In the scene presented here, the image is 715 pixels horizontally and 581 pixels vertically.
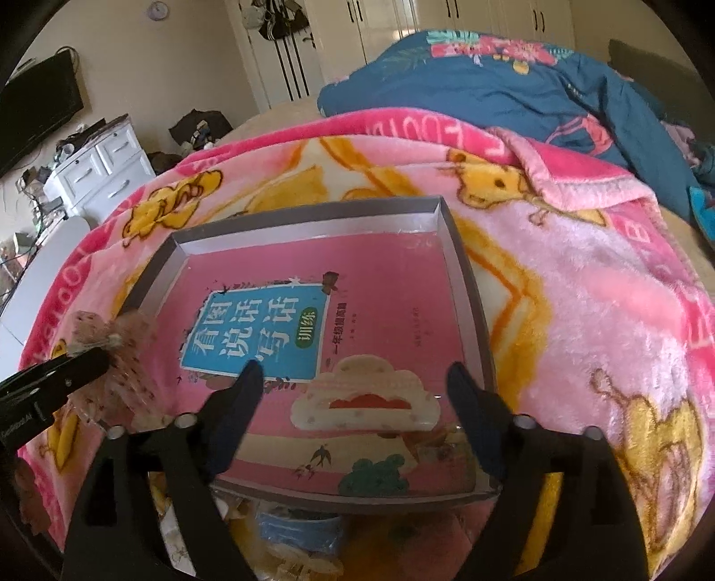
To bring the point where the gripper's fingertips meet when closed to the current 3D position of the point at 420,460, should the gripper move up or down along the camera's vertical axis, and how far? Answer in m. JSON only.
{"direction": "down", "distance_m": 0.055}

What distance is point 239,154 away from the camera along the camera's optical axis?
0.441 meters

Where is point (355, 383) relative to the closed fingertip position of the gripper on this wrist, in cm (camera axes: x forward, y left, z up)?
(0.6, 0.1, -0.9)

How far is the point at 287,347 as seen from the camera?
7.35 inches

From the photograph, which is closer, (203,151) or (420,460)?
(420,460)

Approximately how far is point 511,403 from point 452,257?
116 millimetres

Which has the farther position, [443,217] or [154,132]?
[154,132]

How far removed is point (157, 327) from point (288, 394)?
170 mm

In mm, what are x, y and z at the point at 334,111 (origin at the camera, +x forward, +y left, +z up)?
(527, 48, 418)

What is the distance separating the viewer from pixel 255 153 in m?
0.427

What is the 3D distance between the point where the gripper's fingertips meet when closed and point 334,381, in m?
0.017

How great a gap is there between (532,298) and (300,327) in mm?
175

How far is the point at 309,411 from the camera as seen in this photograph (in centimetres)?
13.1

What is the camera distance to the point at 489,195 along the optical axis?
0.868 feet

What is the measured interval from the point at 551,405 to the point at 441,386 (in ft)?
0.246

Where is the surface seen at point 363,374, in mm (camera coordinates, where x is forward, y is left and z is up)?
(136, -4, -41)

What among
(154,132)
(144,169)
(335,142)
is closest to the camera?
(335,142)

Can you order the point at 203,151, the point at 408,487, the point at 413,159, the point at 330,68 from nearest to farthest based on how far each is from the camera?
the point at 408,487, the point at 413,159, the point at 203,151, the point at 330,68

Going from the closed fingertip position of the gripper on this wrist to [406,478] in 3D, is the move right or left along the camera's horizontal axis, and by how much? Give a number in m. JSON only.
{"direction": "right", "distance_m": 0.026}

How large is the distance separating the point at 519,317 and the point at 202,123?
222.4 centimetres

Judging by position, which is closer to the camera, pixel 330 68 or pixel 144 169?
pixel 144 169

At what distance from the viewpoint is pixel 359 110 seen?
0.414 m

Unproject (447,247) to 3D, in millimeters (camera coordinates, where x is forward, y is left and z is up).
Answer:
(213, -75, 38)

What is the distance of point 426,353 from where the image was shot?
17.0cm

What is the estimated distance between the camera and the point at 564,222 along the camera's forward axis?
8.40 inches

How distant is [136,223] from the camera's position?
0.380m

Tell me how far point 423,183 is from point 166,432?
12.44 inches
